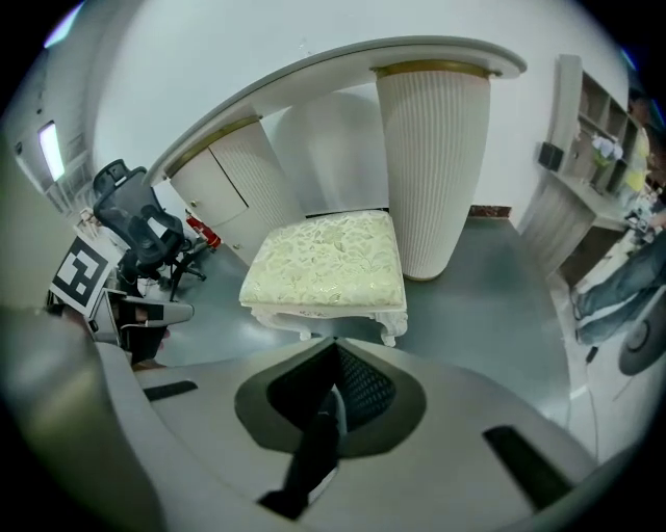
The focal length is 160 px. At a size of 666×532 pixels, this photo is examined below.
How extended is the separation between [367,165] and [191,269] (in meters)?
1.681

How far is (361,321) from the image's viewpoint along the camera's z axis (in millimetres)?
623

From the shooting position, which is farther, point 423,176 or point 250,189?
point 250,189

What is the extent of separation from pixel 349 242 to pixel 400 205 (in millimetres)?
164

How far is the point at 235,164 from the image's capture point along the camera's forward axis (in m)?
0.347

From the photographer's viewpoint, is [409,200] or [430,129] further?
[409,200]

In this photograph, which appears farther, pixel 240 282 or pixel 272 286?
pixel 240 282

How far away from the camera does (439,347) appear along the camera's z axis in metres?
0.495

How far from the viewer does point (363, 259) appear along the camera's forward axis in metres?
0.293

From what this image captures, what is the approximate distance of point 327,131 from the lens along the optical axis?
19.79 inches

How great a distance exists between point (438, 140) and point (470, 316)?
66.6 cm

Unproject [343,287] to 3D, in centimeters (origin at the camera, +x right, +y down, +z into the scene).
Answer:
(1.7, 4.5, 28.1)

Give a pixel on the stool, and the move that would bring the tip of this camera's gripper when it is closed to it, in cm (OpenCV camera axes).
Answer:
(328, 259), offset (-0.5, -5.9, 20.8)

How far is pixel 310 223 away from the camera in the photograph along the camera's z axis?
0.398 metres

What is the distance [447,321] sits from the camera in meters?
0.534

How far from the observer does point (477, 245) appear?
662mm

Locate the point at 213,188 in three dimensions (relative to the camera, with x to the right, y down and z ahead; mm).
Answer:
(-295, -181, 309)

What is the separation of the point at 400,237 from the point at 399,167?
0.195 meters
